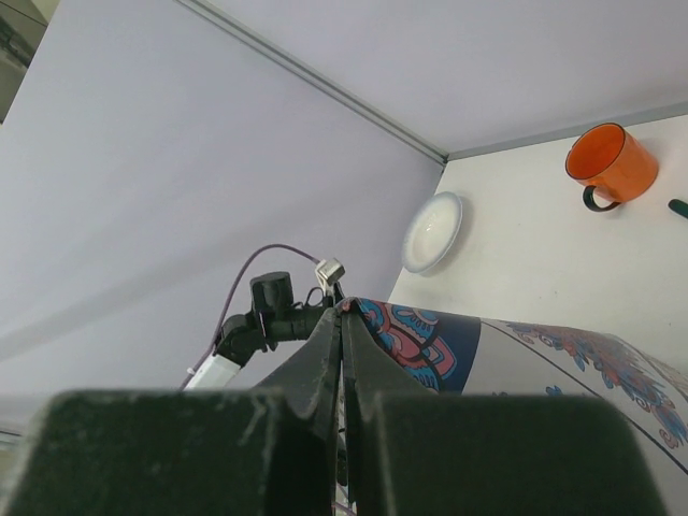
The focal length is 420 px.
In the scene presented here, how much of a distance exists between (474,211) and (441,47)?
1.154 ft

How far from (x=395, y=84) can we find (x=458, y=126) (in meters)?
0.18

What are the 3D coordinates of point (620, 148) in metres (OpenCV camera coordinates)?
(0.367, -0.149, 0.552)

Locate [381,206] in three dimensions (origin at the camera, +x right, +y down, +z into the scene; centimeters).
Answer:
(9.6, -14.7, 114.1)

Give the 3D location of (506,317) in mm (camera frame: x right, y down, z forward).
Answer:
(278, 98, 718)

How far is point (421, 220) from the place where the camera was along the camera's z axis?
104.9cm

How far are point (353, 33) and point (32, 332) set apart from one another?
90.1 cm

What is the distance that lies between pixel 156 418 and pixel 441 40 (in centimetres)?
79.7

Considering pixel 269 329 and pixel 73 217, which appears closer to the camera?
pixel 269 329

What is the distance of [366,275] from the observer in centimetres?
114.7

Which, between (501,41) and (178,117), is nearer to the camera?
(501,41)

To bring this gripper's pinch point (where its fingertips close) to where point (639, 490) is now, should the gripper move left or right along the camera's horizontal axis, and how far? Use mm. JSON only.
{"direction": "right", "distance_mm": 22}

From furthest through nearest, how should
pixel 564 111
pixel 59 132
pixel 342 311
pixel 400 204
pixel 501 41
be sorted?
pixel 400 204 > pixel 59 132 > pixel 564 111 > pixel 501 41 > pixel 342 311

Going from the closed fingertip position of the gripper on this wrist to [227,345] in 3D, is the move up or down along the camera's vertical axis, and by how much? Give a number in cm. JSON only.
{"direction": "down", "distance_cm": 12.1}

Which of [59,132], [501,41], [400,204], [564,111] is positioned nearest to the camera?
[501,41]

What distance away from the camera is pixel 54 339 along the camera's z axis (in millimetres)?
894

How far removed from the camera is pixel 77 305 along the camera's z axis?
0.90 m

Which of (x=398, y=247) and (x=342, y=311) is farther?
(x=398, y=247)

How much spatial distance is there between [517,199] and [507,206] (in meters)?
0.02

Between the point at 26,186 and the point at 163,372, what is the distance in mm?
493

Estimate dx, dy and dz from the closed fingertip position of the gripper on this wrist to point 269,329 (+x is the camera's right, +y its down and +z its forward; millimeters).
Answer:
(-127, 98, 556)

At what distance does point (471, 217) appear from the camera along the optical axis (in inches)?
36.52

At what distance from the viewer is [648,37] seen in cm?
52.9

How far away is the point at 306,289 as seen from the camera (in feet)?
3.57

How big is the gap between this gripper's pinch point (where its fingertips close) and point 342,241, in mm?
966

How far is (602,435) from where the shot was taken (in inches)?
1.25

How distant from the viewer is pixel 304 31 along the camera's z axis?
0.86 meters
